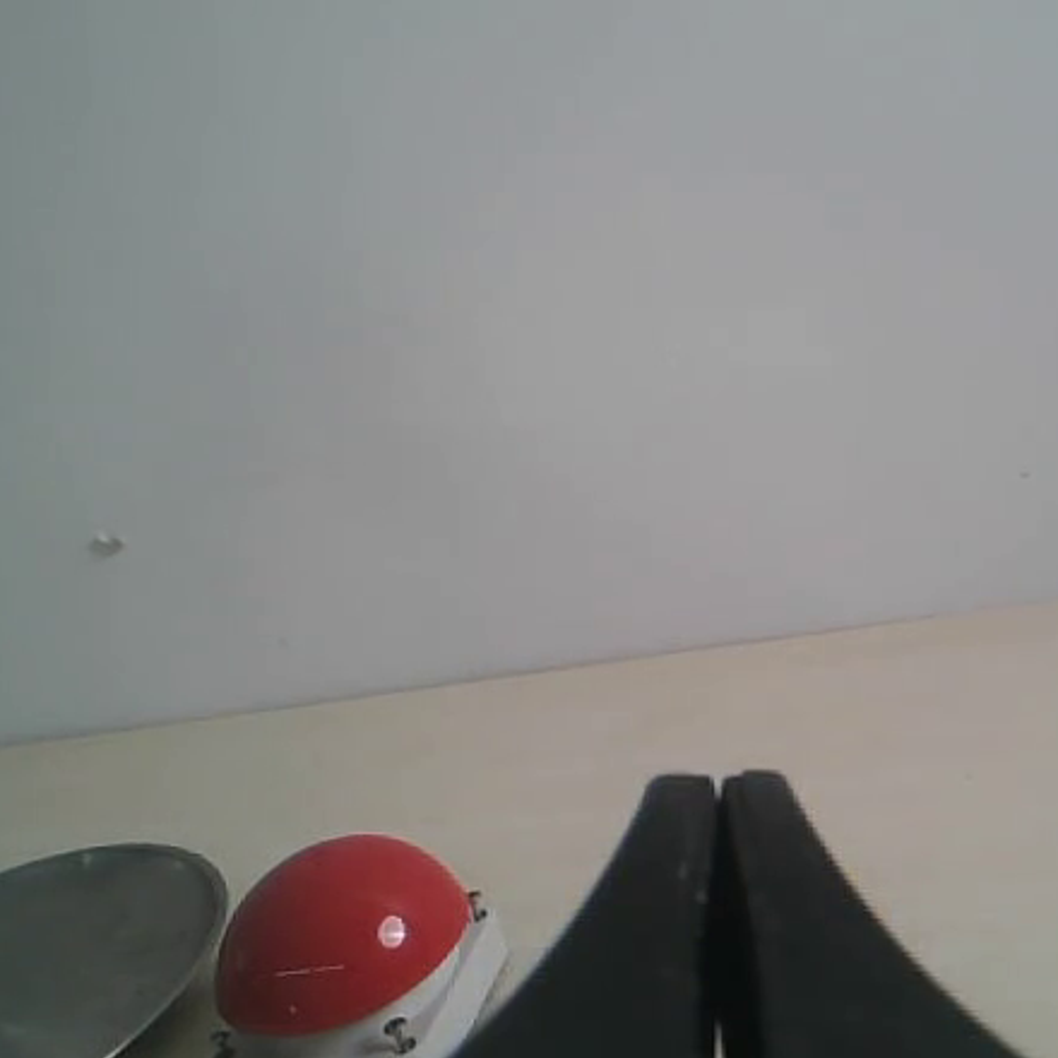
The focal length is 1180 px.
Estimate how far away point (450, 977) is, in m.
0.417
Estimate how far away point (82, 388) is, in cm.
66.9
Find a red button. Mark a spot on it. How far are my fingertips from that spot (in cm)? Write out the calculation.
Where the fingertips would meet: at (720, 864), depth ~ 12.0 cm
Red button: at (342, 934), depth ~ 40.7 cm
Forward = object depth - fingertip depth = 40.7 - 12.0 = 28.7 cm
Right of the fingertips ~ -12.5 cm
Down from the fingertips ~ 10.4 cm
Total distance = sqrt(forward**2 + right**2 + down**2) = sqrt(28.7**2 + (-12.5)**2 + 10.4**2) = 33.0 cm
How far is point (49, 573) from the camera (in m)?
0.721
